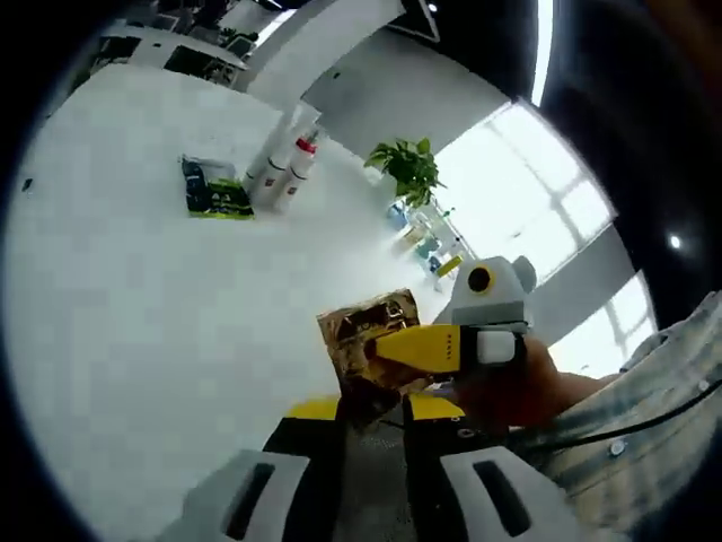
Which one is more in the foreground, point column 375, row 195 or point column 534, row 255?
point column 375, row 195
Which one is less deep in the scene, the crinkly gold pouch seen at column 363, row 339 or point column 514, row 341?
crinkly gold pouch seen at column 363, row 339
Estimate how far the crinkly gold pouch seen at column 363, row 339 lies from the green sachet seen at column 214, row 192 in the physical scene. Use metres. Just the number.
0.34
